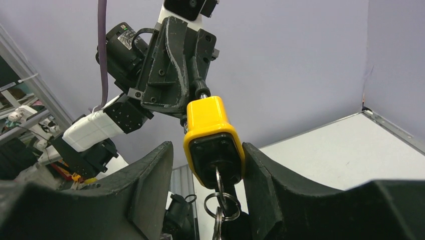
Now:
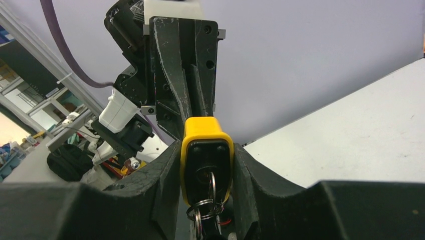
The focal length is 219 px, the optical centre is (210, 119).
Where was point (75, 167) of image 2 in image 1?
[12, 162]
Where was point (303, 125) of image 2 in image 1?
hidden
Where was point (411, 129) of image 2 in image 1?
[345, 174]
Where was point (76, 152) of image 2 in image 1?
[16, 146]
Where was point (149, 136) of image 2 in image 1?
[113, 156]
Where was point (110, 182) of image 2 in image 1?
[51, 181]
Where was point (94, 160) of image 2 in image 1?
[40, 160]
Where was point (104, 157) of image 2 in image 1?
[53, 158]
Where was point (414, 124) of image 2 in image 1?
[347, 170]
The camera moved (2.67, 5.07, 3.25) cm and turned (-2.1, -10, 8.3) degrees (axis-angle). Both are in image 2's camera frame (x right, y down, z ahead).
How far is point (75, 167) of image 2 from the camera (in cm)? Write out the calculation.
In image 1: (12, 162)
Lens distortion: small
Corrected for the turn = (12, 162) rotated by (2.1, 10, -8.3) degrees = (80, 171)
Disparity in x = 80 - 75 = 5 px, too small to triangulate
Estimated depth ≈ 230.6 cm
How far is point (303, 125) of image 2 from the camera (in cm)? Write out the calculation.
In image 1: hidden, so can't triangulate
Estimated depth ≈ 75.1 cm
